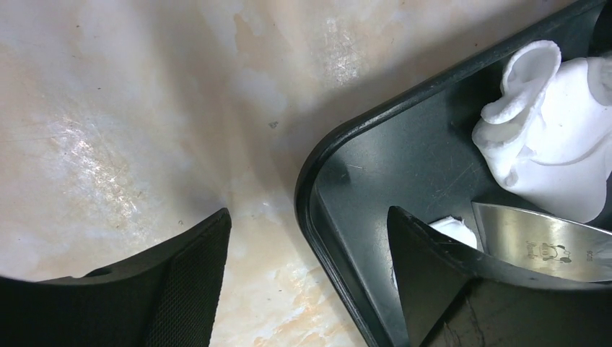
Can you see whether the point at 222,58 or the dough at pixel 556,137 is farther from the camera? the dough at pixel 556,137
What's the camera depth reading for the point at 304,14? A rough figure will do. Spell it out. thirteen centimetres
Could you work out the distance between the point at 279,222 and the dough at pixel 556,137? A rough figure will do. Spell it out. seventeen centimetres
How far would I have to move to get from the point at 304,14 to the point at 222,58 in a straight line? A rough figure will do. Spell it out. four centimetres
So how far is the point at 229,125 from the point at 184,44? A rough figure will do. Spell it out. four centimetres
Give me the direct distance from the point at 150,185 to the point at 57,65. A rough figure will do. Spell it out. five centimetres
Please tell me whether the point at 279,222 or the point at 229,125 is farther from the camera. the point at 279,222
